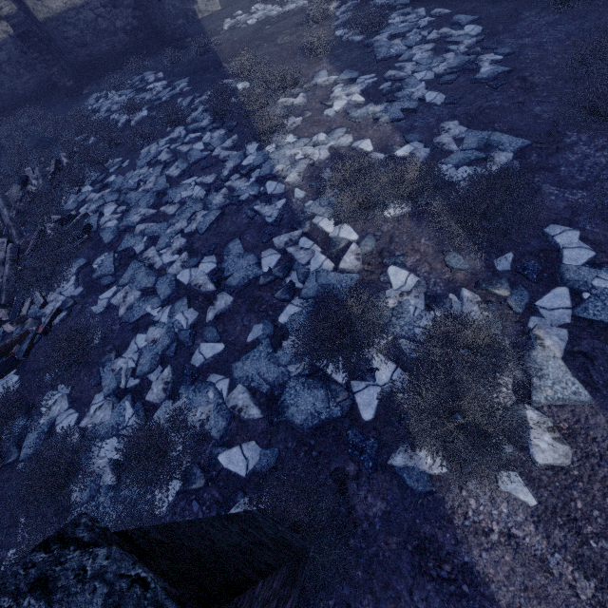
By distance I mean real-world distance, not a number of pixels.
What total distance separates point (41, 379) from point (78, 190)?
541 centimetres

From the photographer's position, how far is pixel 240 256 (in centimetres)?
492

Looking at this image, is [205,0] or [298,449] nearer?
[298,449]

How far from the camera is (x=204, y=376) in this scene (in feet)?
13.2

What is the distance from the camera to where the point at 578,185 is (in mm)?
4078

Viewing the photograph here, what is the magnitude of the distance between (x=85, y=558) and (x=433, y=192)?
15.7ft

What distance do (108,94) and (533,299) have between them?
15.4 m

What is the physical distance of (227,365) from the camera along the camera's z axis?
4.02 m

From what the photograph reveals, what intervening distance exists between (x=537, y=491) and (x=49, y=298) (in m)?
7.59

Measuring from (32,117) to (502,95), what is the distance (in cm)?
1665

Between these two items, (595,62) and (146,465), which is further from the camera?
(595,62)

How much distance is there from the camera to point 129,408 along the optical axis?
13.0ft

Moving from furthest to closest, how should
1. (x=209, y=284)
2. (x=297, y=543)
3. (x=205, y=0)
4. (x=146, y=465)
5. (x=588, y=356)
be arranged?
1. (x=205, y=0)
2. (x=209, y=284)
3. (x=146, y=465)
4. (x=588, y=356)
5. (x=297, y=543)

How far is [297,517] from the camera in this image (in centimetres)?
274

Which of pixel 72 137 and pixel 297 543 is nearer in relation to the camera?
pixel 297 543

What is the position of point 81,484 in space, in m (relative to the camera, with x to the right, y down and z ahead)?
(-2.62, 2.13, 3.57)

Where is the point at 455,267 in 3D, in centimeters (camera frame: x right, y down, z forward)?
(192, -46, 385)

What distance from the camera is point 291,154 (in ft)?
20.2

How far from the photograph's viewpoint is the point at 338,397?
3359 millimetres

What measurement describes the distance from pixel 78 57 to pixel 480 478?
19320mm

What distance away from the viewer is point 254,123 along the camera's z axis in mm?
6883

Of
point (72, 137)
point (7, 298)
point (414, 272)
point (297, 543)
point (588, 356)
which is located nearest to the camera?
point (297, 543)

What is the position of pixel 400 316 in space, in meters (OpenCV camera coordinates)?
(1.16, 0.15, 3.65)
